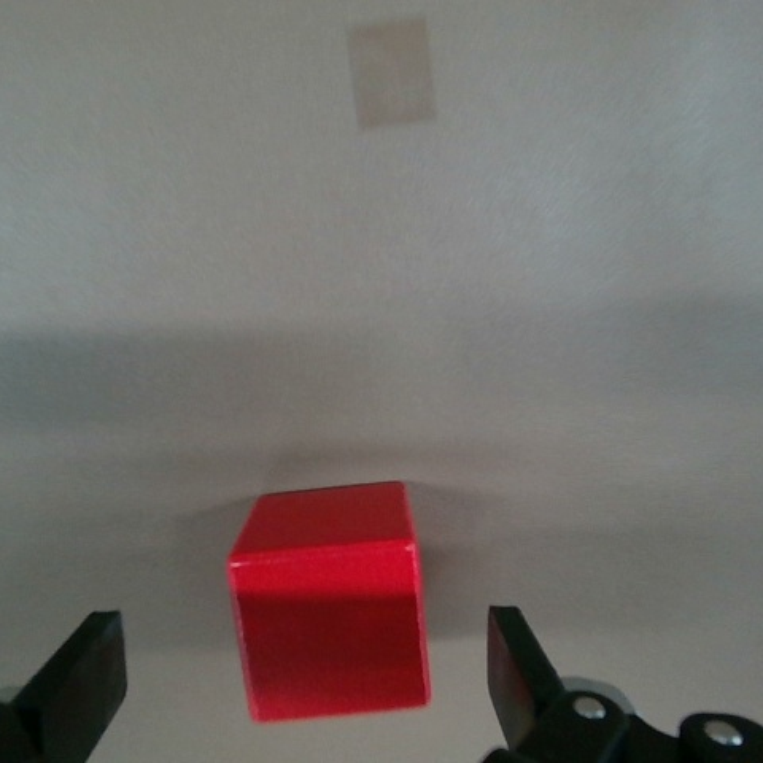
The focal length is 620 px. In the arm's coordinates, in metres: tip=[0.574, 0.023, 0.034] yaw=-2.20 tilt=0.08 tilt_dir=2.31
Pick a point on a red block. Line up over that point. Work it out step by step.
Red block: at (323, 565)
Going straight down, the gripper lands at: (309, 621)
Gap right in the image ≈ 0.003 m
Gap up in the image ≈ 0.017 m
Image right, in the arm's axes = (cos(yaw), sin(yaw)) = (cos(-2.20), sin(-2.20)) = (-0.589, -0.808)
Image up, in the arm's axes = (-sin(yaw), cos(yaw)) = (0.808, -0.589)
Move = gap right × image right + gap up × image up = 0.003 × (-0.589, -0.808) + 0.017 × (0.808, -0.589) = (0.012, -0.012) m
New position = tip + move = (0.574, 0.023) + (0.012, -0.012) = (0.586, 0.011) m
Distance to move = √(0.012² + (-0.012)²) = 0.017 m
Lined up before the move (within 0.02 m)? 0.017 < 0.02, so yes
